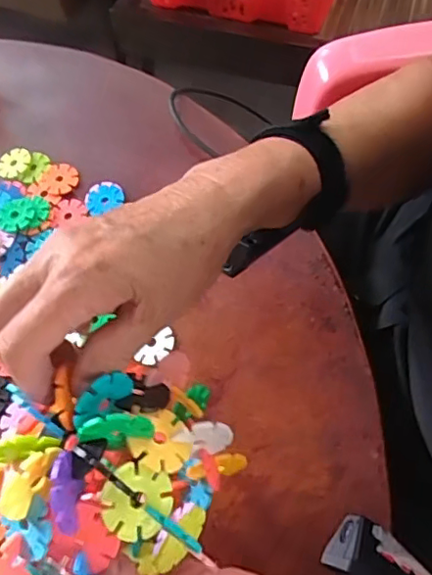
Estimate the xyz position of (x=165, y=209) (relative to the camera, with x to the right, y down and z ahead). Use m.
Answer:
(-0.023, -0.037, 0.260)

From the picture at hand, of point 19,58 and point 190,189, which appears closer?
point 190,189

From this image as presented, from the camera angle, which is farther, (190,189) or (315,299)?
(315,299)

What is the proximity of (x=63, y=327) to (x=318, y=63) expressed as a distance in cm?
36.9

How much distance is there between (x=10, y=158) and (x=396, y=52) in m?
0.353

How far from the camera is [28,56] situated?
551 millimetres

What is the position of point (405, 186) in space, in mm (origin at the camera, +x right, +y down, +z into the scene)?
(122, -65, 354)

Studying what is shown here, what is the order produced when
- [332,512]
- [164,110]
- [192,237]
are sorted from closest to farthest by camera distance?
[192,237]
[332,512]
[164,110]

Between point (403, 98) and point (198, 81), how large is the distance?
61.6cm

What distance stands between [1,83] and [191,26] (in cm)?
38.0

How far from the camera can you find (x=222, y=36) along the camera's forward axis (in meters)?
0.815

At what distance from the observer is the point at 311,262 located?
42.5 centimetres

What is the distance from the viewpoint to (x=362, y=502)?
36.2 centimetres

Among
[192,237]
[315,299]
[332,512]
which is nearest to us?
[192,237]

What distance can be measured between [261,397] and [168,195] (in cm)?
18.2

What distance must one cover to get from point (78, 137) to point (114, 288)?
0.324m

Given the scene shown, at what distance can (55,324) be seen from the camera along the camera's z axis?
24.0 cm

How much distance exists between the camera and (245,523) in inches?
14.47

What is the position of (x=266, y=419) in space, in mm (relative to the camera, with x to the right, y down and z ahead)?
(35, 88, 389)

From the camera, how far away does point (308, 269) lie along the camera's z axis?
42.3 centimetres

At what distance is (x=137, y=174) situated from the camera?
49.8 cm

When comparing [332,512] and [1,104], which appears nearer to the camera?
[332,512]

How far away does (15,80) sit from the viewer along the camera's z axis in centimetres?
54.4
